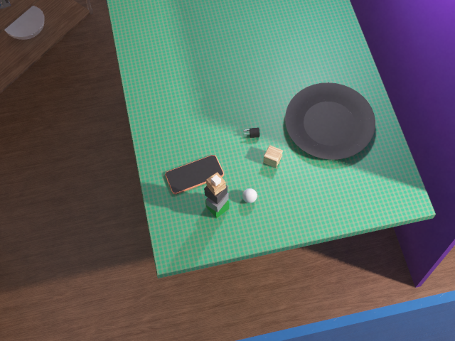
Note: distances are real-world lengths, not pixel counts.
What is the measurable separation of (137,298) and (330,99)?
1.049 meters

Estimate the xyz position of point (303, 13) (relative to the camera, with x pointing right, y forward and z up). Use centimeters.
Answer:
(24.3, 210.6, 49.8)

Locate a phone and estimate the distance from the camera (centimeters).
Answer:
(193, 174), 184.2 centimeters

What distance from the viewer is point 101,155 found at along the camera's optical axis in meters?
2.708

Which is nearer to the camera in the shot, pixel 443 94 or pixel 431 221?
pixel 443 94

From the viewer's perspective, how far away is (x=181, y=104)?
6.421ft

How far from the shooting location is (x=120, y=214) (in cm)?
258.7

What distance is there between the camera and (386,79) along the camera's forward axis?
2297 millimetres

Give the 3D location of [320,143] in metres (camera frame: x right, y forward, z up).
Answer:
(0.264, 1.885, 0.076)

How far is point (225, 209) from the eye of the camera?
1.790 m

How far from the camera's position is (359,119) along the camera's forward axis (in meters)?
1.916

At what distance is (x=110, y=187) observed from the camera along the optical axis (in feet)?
8.665

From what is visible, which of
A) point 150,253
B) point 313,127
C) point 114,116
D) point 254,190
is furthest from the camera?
point 114,116

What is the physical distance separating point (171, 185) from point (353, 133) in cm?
54.2

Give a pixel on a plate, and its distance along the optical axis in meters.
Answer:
[330,121], 1.919 meters

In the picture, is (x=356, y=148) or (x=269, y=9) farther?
(x=269, y=9)

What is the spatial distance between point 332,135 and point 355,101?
130mm

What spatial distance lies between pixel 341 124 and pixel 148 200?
23.44 inches

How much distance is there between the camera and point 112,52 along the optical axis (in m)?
2.944
